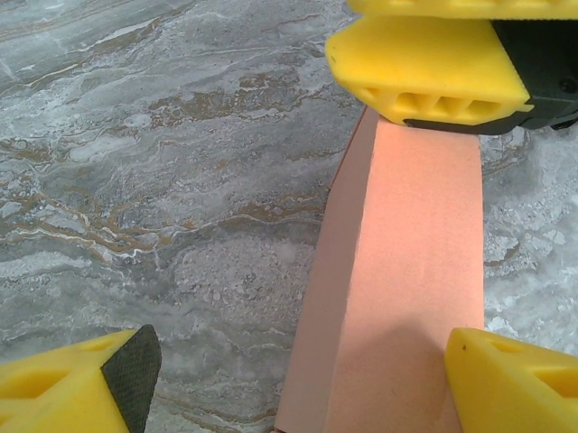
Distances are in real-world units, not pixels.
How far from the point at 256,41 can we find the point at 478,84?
0.772 ft

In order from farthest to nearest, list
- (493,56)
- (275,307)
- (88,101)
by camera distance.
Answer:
(88,101) > (275,307) > (493,56)

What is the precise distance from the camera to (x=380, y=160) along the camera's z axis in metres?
0.12

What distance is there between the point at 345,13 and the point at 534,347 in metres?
0.35

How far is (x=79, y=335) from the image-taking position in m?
0.17

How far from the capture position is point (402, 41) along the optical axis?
11.2 cm

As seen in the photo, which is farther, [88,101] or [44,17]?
[44,17]

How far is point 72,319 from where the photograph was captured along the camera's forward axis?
6.89 inches

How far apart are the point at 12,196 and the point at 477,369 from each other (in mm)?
239

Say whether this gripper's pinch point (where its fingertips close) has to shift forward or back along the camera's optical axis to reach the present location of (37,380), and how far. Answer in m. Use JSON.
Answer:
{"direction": "back", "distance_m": 0.022}

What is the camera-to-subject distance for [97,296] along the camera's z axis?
0.18 m

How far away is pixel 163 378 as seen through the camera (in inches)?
6.69

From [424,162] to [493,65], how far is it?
3.6cm

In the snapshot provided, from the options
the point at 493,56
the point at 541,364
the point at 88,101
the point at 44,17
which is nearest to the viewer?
the point at 541,364

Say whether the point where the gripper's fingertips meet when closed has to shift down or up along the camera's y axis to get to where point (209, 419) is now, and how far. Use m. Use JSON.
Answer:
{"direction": "down", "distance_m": 0.060}

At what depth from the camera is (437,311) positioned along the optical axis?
0.10 metres

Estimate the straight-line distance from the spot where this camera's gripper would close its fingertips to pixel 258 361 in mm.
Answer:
98

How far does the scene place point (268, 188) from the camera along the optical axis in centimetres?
23.1

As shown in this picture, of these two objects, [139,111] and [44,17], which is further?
[44,17]

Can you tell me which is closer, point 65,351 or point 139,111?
point 65,351

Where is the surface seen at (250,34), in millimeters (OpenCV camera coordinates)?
(-37, -156, 301)

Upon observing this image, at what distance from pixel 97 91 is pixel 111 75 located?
0.73 inches

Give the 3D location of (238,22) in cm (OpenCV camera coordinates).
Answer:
(-4.8, -17.0, 30.7)

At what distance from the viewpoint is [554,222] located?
259 mm

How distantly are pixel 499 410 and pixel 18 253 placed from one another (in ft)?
0.72

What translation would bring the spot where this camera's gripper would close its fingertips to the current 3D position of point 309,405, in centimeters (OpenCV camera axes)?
(0.3, 2.2, 1.3)

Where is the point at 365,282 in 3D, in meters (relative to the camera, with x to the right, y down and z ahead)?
(0.020, 0.019, 0.101)
